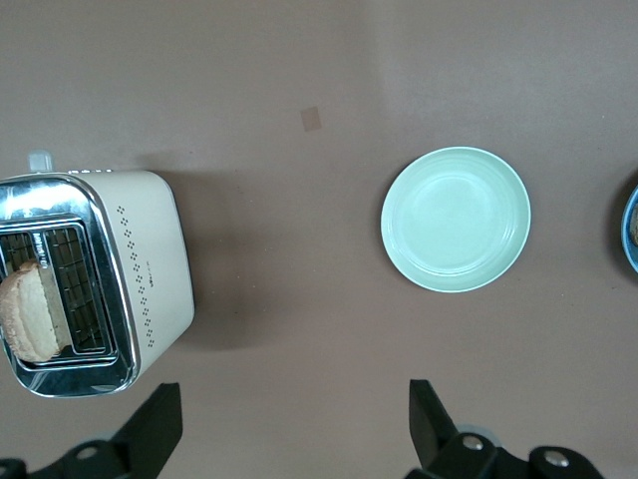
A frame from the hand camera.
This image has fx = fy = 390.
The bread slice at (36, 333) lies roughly 35.9 cm from the fingertips.
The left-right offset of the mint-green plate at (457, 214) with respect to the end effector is 19.6 cm right.
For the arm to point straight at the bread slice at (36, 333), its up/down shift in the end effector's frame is 4.9 cm down.
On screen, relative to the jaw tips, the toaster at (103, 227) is higher.
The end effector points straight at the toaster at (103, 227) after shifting 21.3 cm left and 5.9 cm up.
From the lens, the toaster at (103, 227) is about 39.0 cm away.
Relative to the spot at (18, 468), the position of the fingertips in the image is higher.
